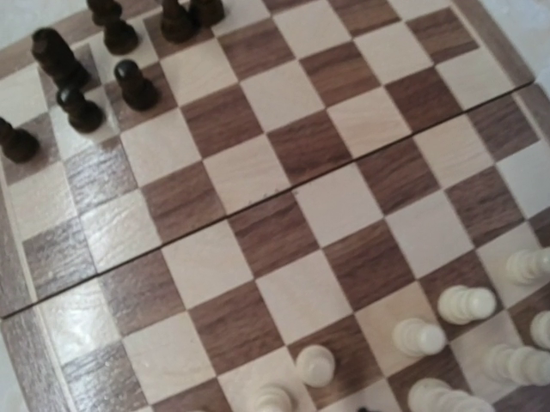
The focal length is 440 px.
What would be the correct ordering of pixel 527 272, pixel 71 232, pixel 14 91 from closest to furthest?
pixel 527 272, pixel 71 232, pixel 14 91

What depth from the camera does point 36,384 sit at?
168 mm

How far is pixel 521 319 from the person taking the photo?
0.173 meters

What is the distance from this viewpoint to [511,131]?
19.5 cm

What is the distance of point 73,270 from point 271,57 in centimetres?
13.5

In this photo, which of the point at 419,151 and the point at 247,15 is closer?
the point at 419,151

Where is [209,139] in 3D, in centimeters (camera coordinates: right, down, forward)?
(-2.8, -3.0, 19.6)

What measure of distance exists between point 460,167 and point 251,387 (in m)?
0.132

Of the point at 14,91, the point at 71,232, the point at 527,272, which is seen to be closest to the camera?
the point at 527,272

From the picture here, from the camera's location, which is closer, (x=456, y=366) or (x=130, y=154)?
(x=456, y=366)

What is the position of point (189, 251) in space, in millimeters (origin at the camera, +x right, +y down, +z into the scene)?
(-34, 19, 183)

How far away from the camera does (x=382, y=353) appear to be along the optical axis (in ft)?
0.561

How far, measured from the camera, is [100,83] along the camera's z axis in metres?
0.206

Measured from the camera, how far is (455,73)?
20.3 centimetres

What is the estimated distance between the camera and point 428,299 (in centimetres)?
17.6

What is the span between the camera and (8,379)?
17.4 centimetres

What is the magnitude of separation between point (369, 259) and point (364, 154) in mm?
47

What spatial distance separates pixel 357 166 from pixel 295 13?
0.089 metres

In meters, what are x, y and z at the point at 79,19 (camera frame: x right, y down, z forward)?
(-0.105, -0.102, 0.217)

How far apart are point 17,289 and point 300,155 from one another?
0.463 ft

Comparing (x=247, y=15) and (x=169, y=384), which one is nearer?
(x=169, y=384)

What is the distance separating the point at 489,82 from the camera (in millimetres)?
202

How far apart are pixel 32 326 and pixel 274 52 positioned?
0.170 m
